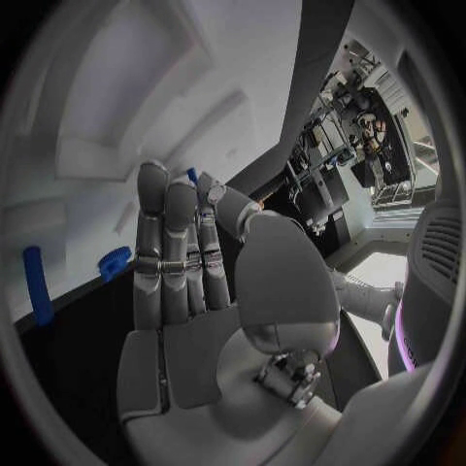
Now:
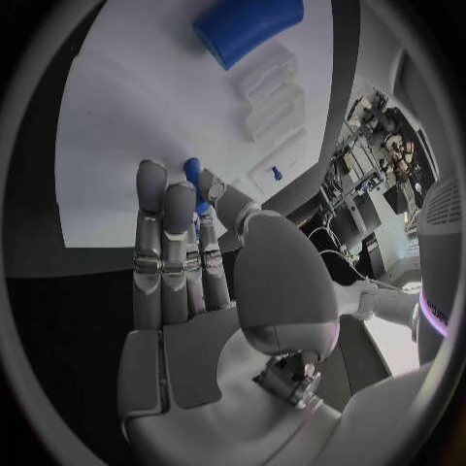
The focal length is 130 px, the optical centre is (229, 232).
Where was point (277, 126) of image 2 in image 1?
[161, 102]
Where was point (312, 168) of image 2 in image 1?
[271, 150]
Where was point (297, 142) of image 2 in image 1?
[234, 119]
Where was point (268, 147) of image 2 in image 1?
[164, 144]
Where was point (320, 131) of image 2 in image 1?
[282, 99]
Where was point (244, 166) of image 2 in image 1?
[131, 187]
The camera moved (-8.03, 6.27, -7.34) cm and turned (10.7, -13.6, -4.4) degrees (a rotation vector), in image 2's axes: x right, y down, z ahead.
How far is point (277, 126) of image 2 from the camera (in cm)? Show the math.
Same point in image 1: (161, 102)
Lens distortion: too large to triangulate
Depth: about 14.1 cm
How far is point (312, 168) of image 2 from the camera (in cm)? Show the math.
Same point in image 1: (271, 150)
Lens distortion: too large to triangulate
Depth: about 31.0 cm
